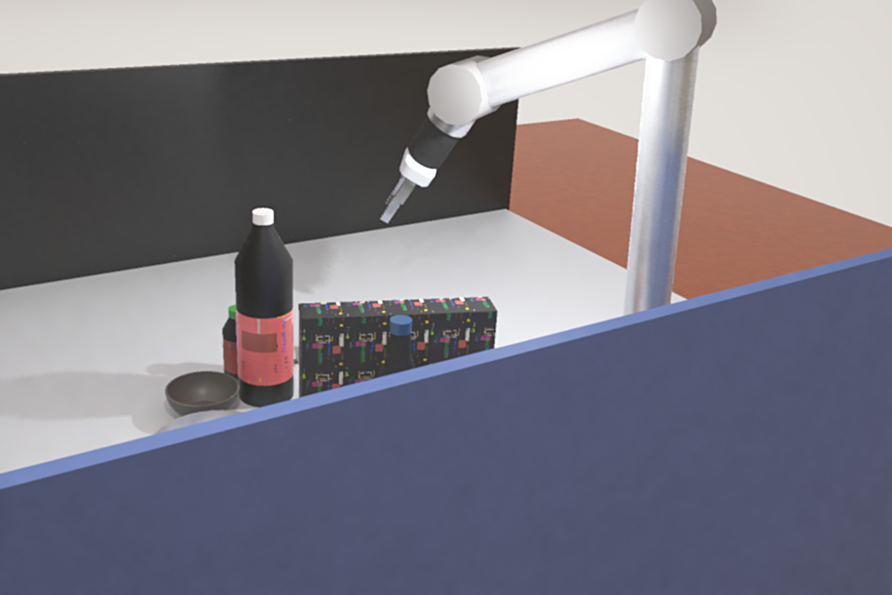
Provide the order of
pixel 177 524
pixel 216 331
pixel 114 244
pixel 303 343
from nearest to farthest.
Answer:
pixel 177 524
pixel 303 343
pixel 216 331
pixel 114 244

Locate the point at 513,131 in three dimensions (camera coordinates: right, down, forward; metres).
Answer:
(0.169, -0.417, 2.421)

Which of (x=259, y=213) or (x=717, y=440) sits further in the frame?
(x=259, y=213)

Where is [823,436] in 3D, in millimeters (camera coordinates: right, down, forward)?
(515, 189, 1313)

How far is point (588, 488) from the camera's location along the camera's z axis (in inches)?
41.85

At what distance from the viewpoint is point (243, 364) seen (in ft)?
4.926

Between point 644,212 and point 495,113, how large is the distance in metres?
0.953

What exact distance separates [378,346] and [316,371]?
99mm

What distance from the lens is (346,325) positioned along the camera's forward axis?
1.408m

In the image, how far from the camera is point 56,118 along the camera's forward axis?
5.924ft

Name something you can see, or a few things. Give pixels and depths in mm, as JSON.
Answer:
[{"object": "bowl", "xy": [202, 392], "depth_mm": 1526}]

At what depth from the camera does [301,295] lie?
1.927m

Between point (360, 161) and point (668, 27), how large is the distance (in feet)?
3.238

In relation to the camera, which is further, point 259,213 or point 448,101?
point 448,101

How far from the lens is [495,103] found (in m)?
1.557

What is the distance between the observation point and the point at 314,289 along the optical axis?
1957 mm

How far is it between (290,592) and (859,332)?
0.816 meters

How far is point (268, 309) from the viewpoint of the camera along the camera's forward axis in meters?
1.455
